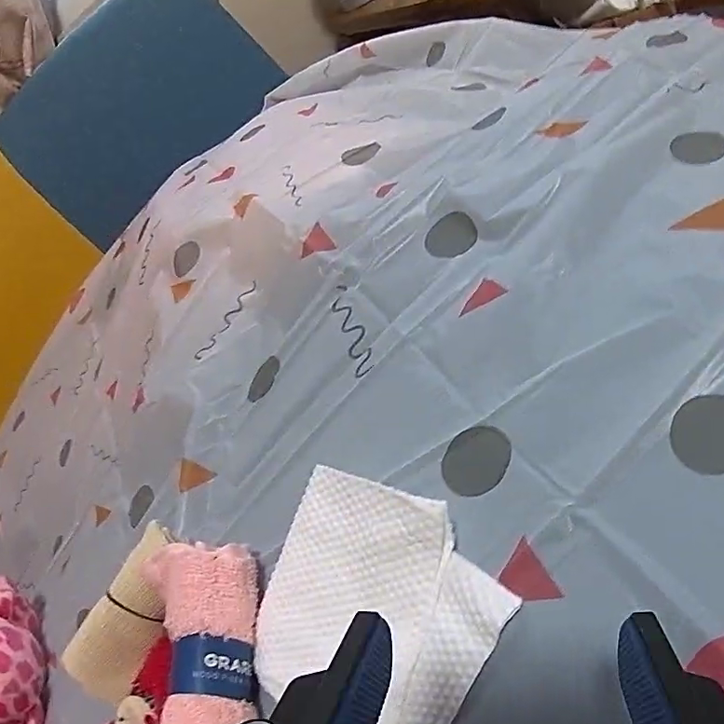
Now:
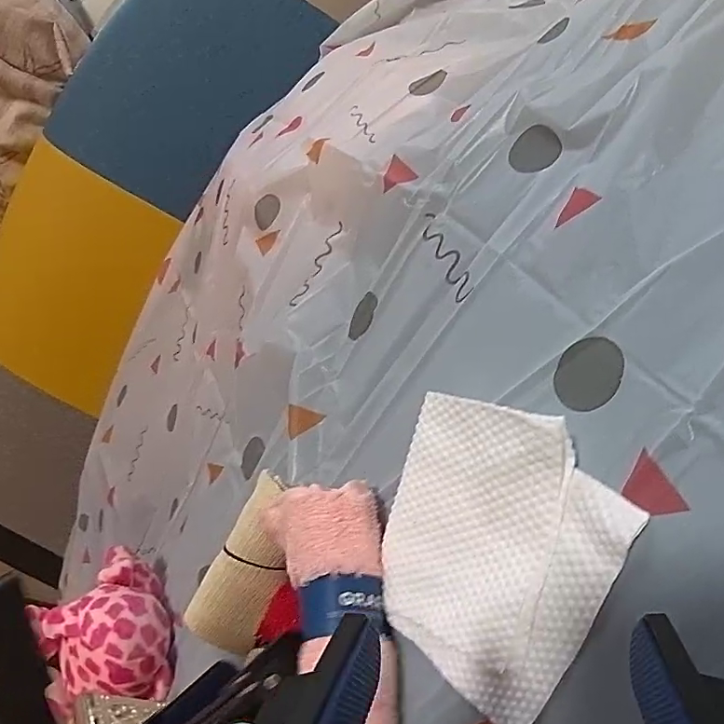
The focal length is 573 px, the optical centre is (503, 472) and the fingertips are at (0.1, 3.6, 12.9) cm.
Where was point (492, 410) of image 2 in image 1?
[378, 489]
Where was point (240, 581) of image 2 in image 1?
[120, 629]
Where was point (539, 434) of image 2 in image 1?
[421, 517]
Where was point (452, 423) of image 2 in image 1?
[338, 498]
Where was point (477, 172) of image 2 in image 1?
[393, 251]
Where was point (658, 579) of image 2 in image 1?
[527, 660]
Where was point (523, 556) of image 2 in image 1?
[398, 632]
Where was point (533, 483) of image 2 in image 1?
[411, 563]
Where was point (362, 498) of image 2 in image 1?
[239, 561]
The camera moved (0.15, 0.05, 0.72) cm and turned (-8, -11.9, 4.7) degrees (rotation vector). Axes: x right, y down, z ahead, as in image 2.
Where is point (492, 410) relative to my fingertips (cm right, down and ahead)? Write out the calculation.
Same point in image 1: (378, 489)
Lens distortion: small
Without the rotation = (378, 489) rotated by (8, 11.9, -4.7) degrees = (497, 414)
Parallax in x = 497 - 492 = 5 px, too small to triangulate
Depth by eye: about 21.7 cm
Right of the camera = (x - centre x) * depth / focal length = (492 - 503) * 21.7 / 573 = -0.4 cm
Down from the camera = (y - centre y) * depth / focal length = (410 - 472) * 21.7 / 573 = -2.3 cm
From the fingertips = (right, down, depth) - fingertips = (-0.4, -2.3, 21.7) - (0.1, 3.6, 12.9) = (-0.5, -5.9, 8.8) cm
Between the fingers? no
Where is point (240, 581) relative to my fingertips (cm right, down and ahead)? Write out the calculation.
Same point in image 1: (120, 629)
Lens distortion: too large to triangulate
Depth by eye: about 27.2 cm
Right of the camera: about -13.7 cm
Down from the camera: about 5.7 cm
From the fingertips = (right, down, depth) - fingertips = (-13.7, 5.7, 27.2) - (0.1, 3.6, 12.9) = (-13.8, 2.1, 14.3) cm
Between the fingers? no
